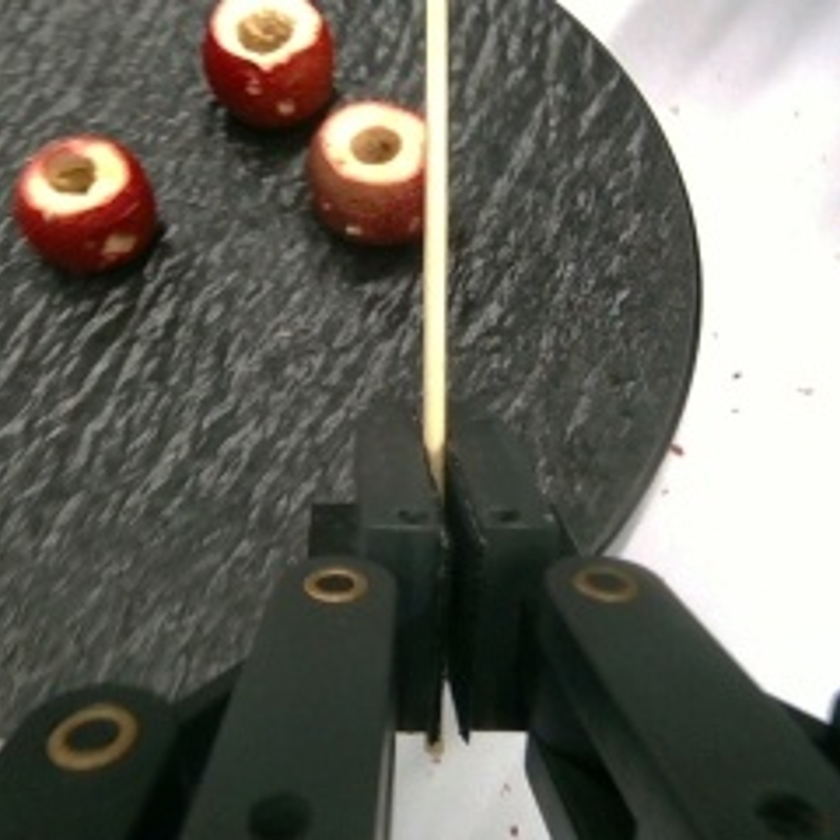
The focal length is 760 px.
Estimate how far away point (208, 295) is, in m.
0.166
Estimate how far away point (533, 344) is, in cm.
15.5
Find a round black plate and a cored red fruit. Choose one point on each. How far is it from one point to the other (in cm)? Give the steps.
Round black plate: at (15, 456), depth ≈ 14.7 cm
Cored red fruit: at (365, 155), depth ≈ 16.4 cm
Gap across the image ≈ 9.4 cm
Depth gap = 16.4 - 14.7 = 1.7 cm
Distance = √(gap across the image² + depth gap²) = √(9.4² + 1.7²) = 9.6 cm
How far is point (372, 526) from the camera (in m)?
0.077
